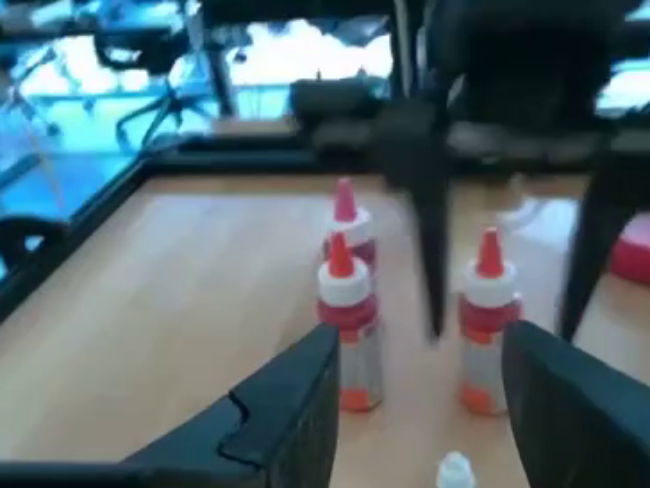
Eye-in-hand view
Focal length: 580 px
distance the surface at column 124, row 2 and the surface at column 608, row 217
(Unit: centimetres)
220.6 cm.

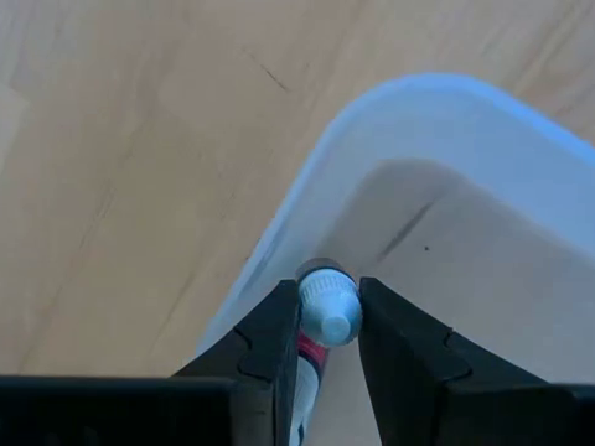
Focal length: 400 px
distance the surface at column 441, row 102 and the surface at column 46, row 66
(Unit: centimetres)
14.3 cm.

